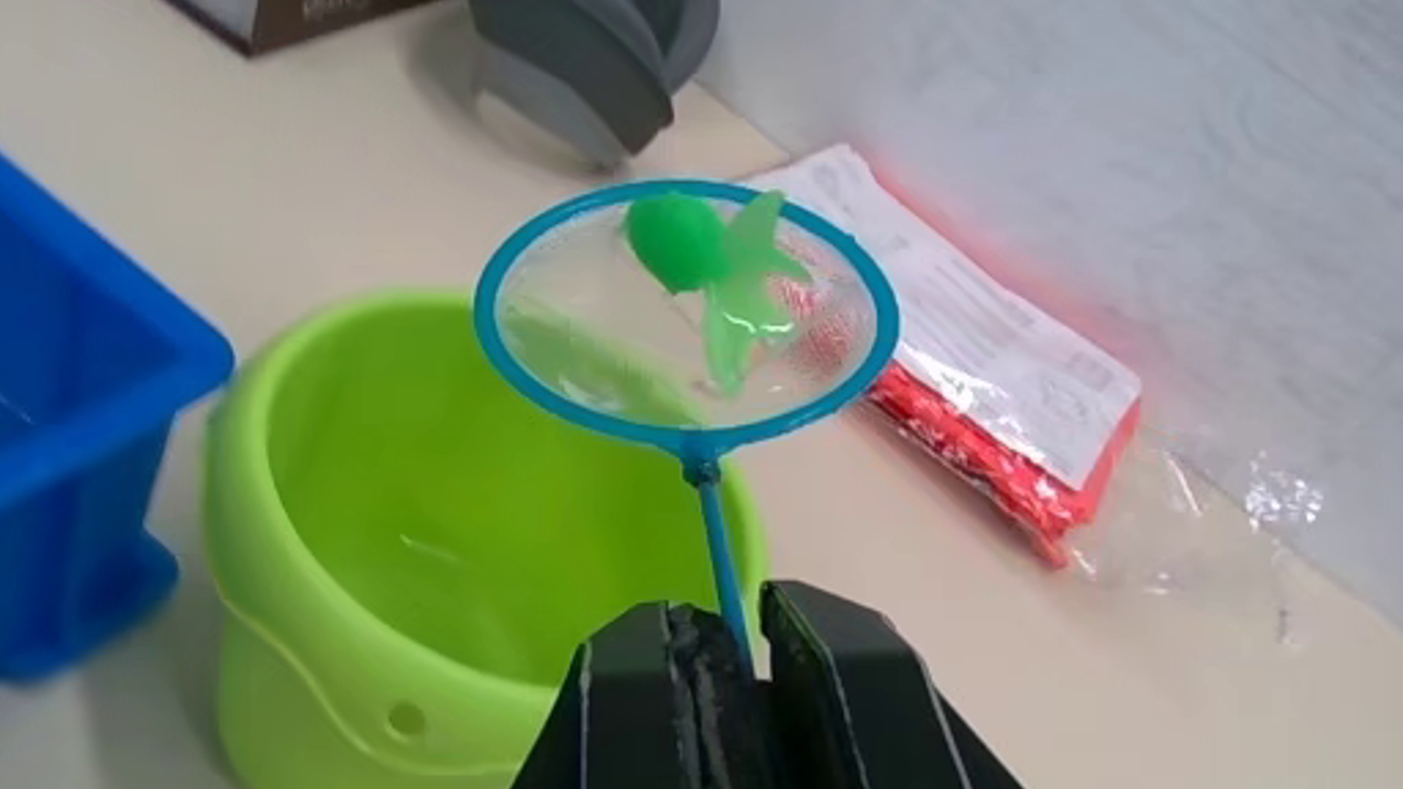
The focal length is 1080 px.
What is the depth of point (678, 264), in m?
0.20
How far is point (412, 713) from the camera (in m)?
0.19
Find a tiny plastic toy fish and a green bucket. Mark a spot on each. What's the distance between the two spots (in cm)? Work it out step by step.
Tiny plastic toy fish: pixel (697, 253), depth ≈ 20.2 cm
Green bucket: pixel (423, 541), depth ≈ 27.6 cm
Difference across the image ≈ 8.6 cm
Depth difference = 27.6 - 20.2 = 7.4 cm
Distance = √(difference across the image² + depth difference²) = √(8.6² + 7.4²) = 11.3 cm
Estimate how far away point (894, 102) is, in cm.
56.6
